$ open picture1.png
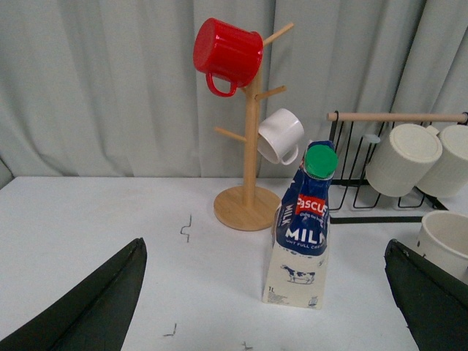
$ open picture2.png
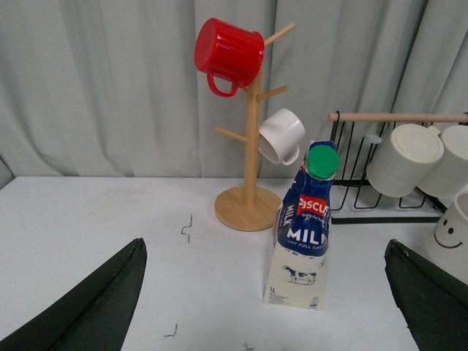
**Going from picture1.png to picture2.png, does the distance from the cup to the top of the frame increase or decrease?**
decrease

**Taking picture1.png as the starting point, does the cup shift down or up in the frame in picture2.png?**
up

